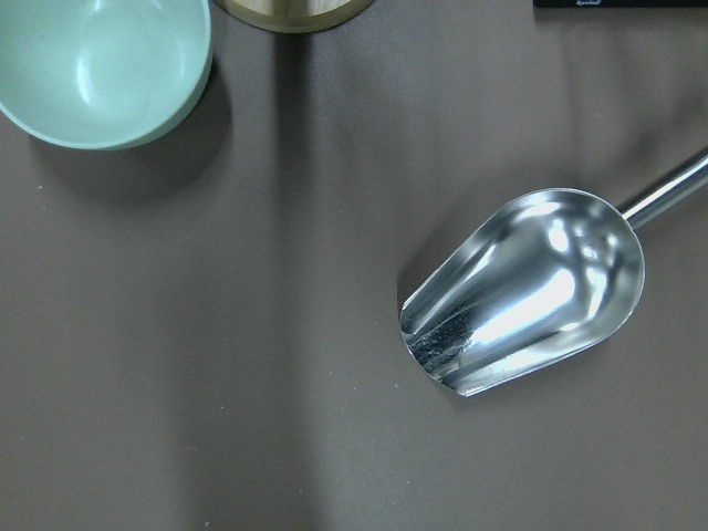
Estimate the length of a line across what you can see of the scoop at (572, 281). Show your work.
Physical size ≈ 9.8 cm
Edge pixels: (530, 192), (601, 341)
Size in pixels = √((601 − 530)² + (341 − 192)²) = 165 px
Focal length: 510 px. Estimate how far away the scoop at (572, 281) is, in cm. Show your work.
Distance from the camera = focal length × physical size ÷ size in pixels = 510 × 9.8 ÷ 165 = 30.3 cm
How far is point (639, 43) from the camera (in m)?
0.34
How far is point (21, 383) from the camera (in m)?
0.34
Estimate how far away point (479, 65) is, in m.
0.34
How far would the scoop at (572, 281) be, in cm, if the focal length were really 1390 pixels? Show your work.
Distance from the camera = focal length × physical size ÷ size in pixels = 1390 × 9.8 ÷ 165 = 82.6 cm
